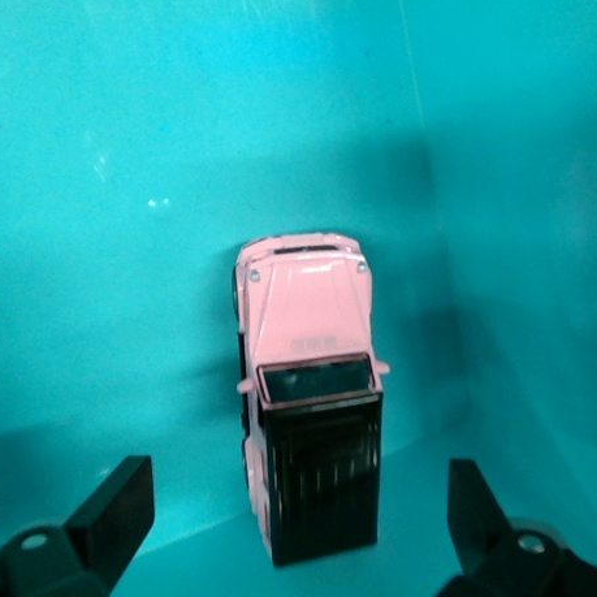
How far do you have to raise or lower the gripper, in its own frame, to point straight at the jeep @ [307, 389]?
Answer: 22 millimetres up
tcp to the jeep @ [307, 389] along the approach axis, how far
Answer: roughly 15 millimetres
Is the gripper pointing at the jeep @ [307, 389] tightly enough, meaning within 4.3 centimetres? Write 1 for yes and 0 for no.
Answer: 1
